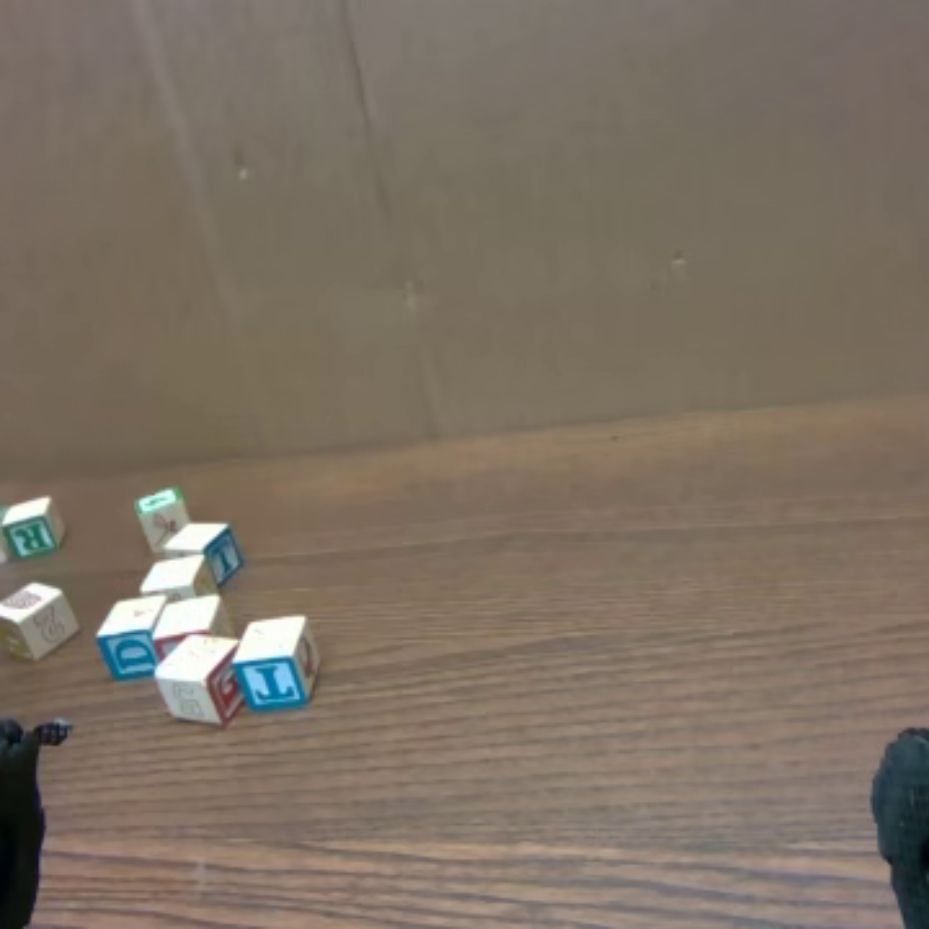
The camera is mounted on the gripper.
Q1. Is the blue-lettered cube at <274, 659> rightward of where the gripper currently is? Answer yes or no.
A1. no

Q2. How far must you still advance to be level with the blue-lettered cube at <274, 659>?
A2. approximately 24.0cm

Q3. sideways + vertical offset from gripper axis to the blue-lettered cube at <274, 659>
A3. left by 9.5cm; down by 17.1cm

